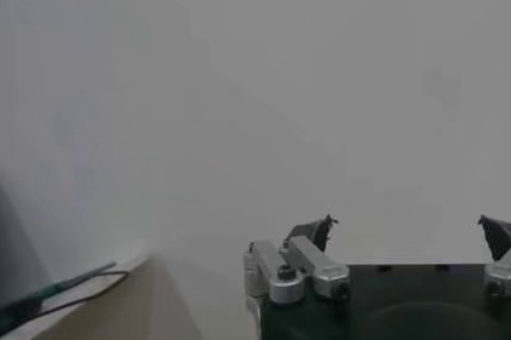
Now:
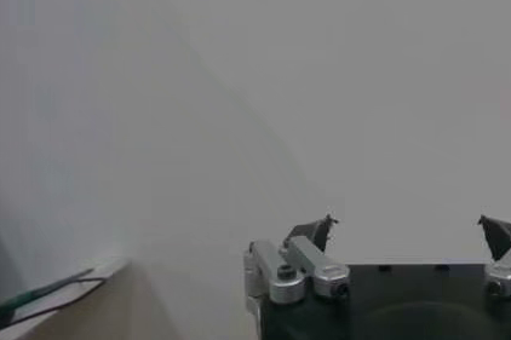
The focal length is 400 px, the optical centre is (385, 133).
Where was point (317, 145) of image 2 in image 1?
[337, 141]
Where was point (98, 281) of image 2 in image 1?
[122, 274]
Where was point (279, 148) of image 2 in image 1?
[298, 143]
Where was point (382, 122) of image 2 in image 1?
[402, 118]
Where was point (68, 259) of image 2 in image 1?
[90, 253]
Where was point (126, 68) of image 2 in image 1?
[148, 63]
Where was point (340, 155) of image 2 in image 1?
[360, 151]
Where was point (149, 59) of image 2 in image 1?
[170, 55]
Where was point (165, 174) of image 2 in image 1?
[185, 169]
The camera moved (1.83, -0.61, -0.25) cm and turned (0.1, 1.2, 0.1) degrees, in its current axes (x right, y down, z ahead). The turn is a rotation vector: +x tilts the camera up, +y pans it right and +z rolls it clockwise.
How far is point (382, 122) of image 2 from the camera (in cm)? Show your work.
In image 1: (402, 118)
Lens distortion: small
Without the rotation = (402, 118) rotated by (-0.1, -1.2, -0.1) degrees = (394, 119)
Shift in x = 394 − 382 = 12 px
Pixels from centre = 394 − 385 = 9 px
Depth = (focal length × move right − pixels from centre × move ahead) / shift = (400 × 1.83 − 9 × (-0.25)) / 12 = (732 − (-2.25)) / 12 = 734.25 / 12 = 61.2 cm
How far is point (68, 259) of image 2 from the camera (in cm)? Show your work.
In image 1: (90, 253)
Lens distortion: too large to triangulate
Depth ≈ 67.3 cm
